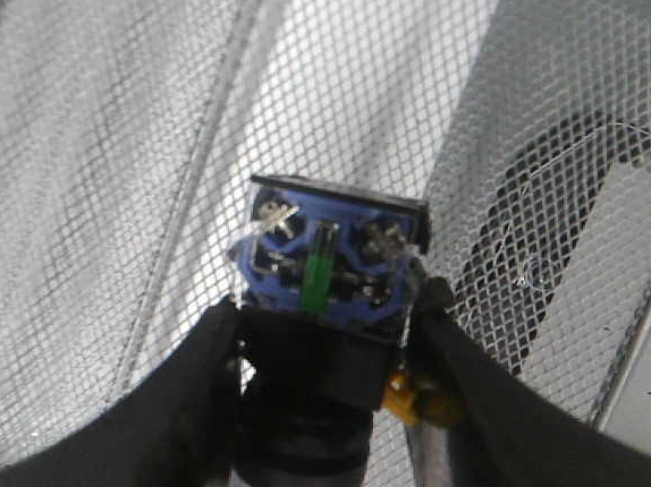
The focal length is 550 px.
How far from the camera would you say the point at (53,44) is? Estimated at 236 mm.
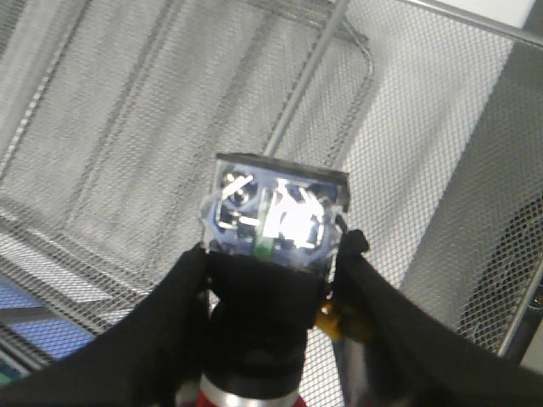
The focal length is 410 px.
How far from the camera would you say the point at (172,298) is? Estimated at 89 mm.
